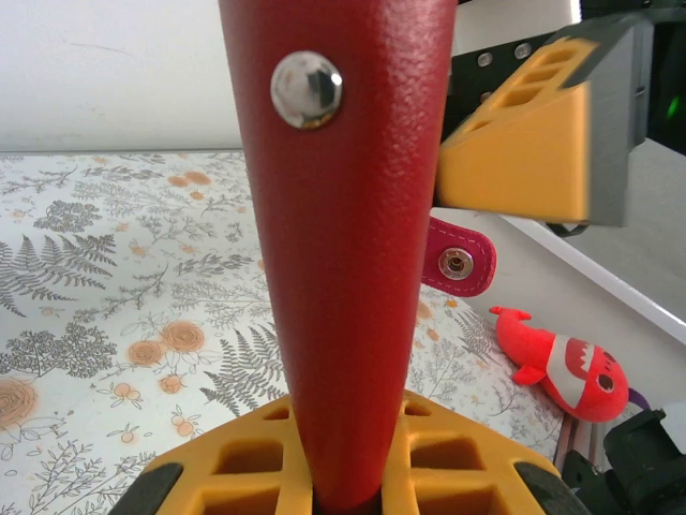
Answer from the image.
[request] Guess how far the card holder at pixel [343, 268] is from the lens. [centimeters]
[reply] 5.1 cm
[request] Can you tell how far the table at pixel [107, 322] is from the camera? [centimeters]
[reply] 38.8 cm
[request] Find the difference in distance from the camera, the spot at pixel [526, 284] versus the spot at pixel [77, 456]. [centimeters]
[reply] 48.4 cm
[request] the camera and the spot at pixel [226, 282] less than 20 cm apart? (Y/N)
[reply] N
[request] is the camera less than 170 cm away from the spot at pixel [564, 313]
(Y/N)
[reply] Y
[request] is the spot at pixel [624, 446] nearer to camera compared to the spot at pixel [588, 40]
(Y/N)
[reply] N
